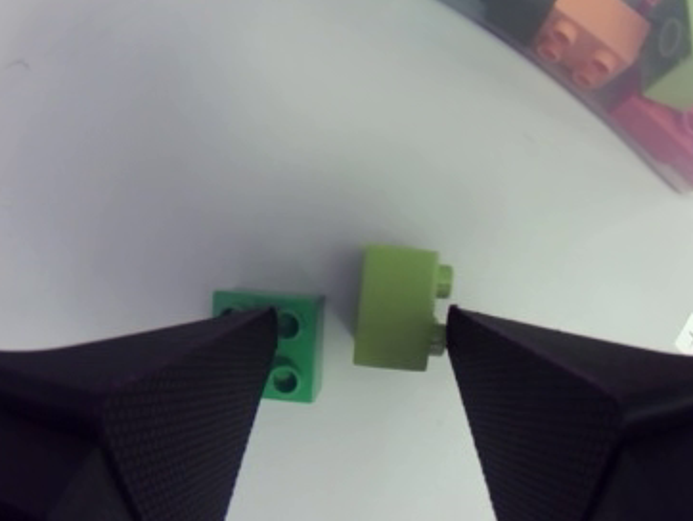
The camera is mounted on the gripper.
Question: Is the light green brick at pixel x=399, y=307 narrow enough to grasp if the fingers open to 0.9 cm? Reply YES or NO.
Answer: NO.

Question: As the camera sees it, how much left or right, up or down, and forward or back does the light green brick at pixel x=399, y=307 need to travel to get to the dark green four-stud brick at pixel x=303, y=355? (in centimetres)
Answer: 2.6 left; 1.5 down; 0.4 forward

